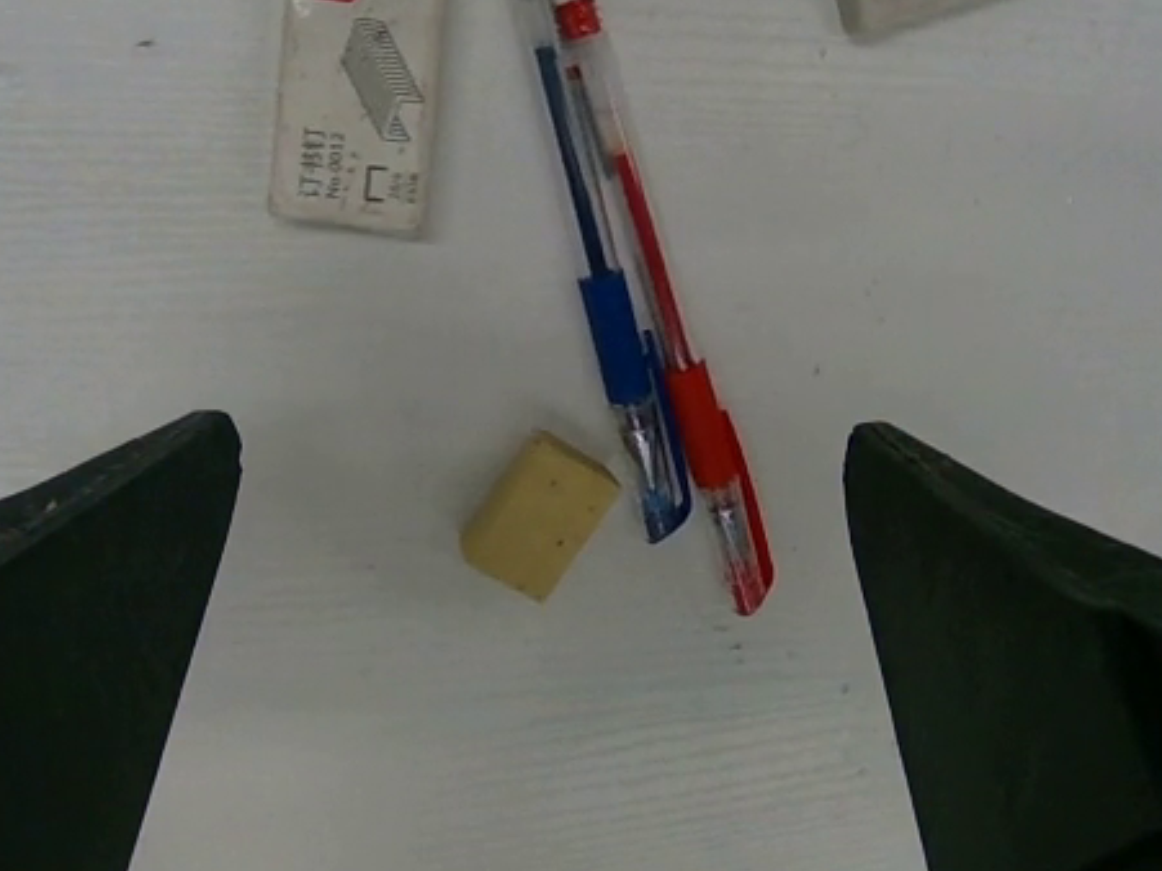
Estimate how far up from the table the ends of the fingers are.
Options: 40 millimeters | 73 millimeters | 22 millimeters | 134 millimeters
73 millimeters

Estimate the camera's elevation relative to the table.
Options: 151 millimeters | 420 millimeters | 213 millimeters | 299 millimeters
213 millimeters

